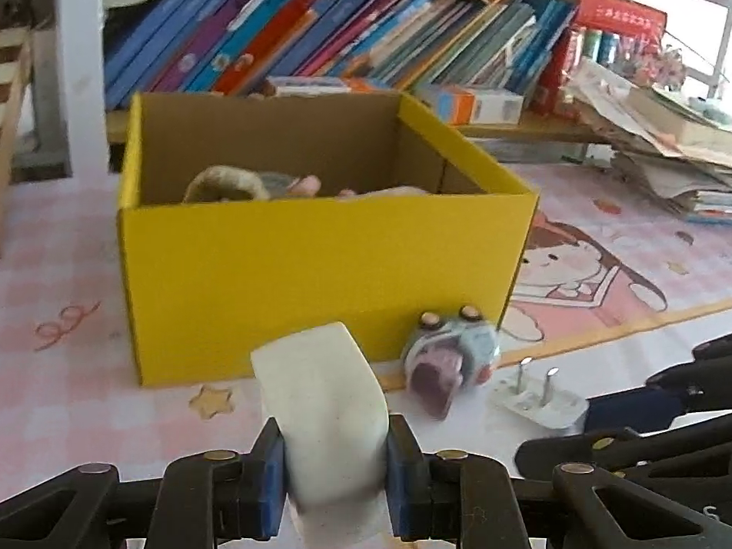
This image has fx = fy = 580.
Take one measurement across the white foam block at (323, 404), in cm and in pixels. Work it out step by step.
Physical span ≈ 5.7 cm
Edges: (302, 332), (363, 539)
Span in the image = √((363 - 302)² + (539 - 332)²) = 216 px
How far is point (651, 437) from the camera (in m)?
0.16
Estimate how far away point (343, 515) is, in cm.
13.0
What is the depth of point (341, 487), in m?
0.13
